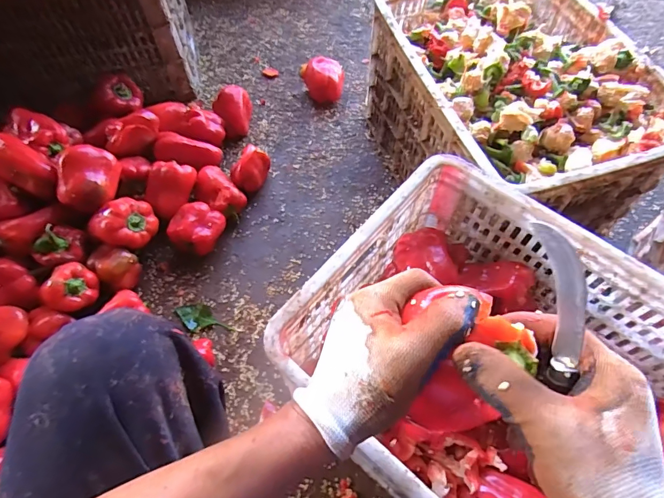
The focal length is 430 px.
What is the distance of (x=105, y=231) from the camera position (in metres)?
0.742

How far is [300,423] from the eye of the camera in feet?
0.873

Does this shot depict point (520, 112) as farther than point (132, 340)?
Yes

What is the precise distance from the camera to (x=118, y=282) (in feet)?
2.429

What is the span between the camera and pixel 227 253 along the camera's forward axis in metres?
0.814

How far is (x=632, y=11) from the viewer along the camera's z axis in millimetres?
1129

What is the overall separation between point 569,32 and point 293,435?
2.723 feet

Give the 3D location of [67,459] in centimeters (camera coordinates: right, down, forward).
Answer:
(-17.2, 13.7, 27.7)

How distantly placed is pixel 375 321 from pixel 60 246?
0.683 metres

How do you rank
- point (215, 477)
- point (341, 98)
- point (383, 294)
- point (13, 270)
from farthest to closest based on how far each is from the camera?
point (341, 98), point (13, 270), point (383, 294), point (215, 477)

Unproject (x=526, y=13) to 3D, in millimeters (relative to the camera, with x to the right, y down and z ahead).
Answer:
(319, -386, 700)

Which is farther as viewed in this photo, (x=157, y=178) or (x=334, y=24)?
(x=334, y=24)

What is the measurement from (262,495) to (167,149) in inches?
30.12

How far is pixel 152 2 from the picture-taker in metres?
0.849

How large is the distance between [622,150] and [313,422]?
54.7 centimetres

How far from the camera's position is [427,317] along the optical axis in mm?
269

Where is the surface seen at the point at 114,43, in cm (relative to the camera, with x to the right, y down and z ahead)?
(-45.8, -43.4, 89.9)

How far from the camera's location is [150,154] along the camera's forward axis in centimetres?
88.2

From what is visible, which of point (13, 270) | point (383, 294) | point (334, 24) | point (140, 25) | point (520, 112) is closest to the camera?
point (383, 294)

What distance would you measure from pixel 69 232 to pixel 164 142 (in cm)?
25.2

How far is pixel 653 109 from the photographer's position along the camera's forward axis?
61.5 centimetres

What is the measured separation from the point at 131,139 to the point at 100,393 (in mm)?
683

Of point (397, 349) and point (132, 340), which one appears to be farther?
point (132, 340)
